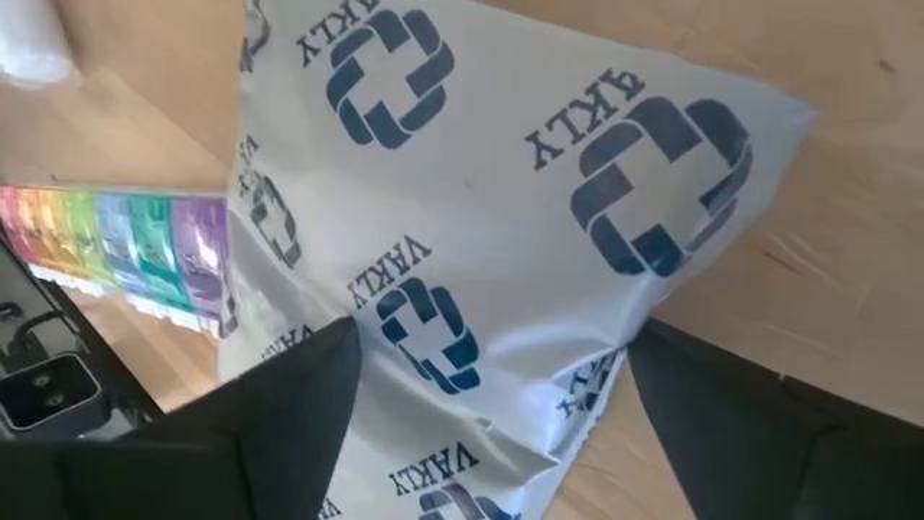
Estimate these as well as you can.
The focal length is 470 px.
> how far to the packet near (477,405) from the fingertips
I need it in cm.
1.7 centimetres
